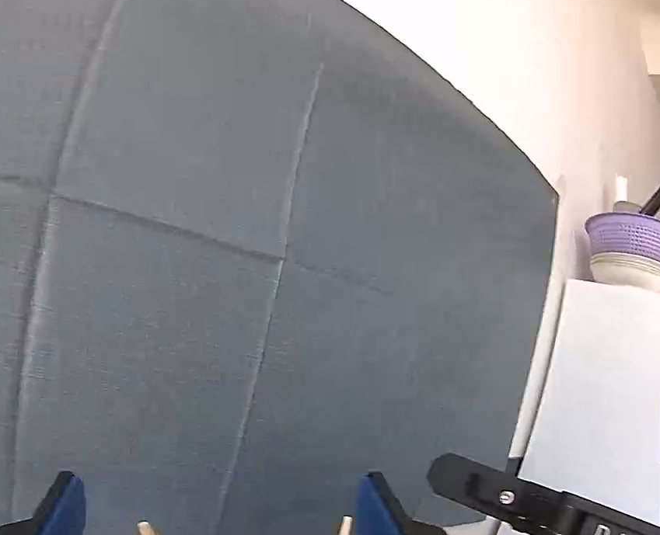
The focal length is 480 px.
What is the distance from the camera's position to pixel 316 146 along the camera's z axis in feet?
1.490

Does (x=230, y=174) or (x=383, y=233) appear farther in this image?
(x=383, y=233)

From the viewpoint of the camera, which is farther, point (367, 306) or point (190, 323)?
point (367, 306)

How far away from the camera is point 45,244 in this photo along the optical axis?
29.3cm

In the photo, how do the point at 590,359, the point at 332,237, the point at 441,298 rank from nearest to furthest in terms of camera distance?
the point at 332,237 → the point at 441,298 → the point at 590,359

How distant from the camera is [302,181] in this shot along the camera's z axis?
0.444m

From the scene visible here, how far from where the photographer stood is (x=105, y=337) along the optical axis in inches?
12.79

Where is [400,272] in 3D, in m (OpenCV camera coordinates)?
(0.080, 0.004, 0.541)

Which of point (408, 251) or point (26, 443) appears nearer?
point (26, 443)

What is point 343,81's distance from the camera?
1.558ft

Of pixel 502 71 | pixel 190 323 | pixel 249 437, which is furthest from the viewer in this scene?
pixel 502 71

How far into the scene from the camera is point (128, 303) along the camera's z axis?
337mm

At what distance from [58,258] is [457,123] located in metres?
0.512

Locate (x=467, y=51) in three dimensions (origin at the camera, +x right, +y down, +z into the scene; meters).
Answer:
(0.213, -0.317, 0.631)

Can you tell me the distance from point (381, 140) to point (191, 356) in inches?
12.07

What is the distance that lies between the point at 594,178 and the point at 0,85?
113.1 cm

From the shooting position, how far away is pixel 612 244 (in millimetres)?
800

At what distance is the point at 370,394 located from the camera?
51.9 cm

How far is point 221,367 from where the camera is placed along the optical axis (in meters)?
0.392

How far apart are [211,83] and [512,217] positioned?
0.518 m

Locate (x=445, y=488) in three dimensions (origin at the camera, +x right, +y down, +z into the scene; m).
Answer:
(0.055, 0.093, 0.190)

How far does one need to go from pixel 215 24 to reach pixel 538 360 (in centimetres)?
76.5

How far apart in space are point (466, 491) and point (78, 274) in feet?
0.940
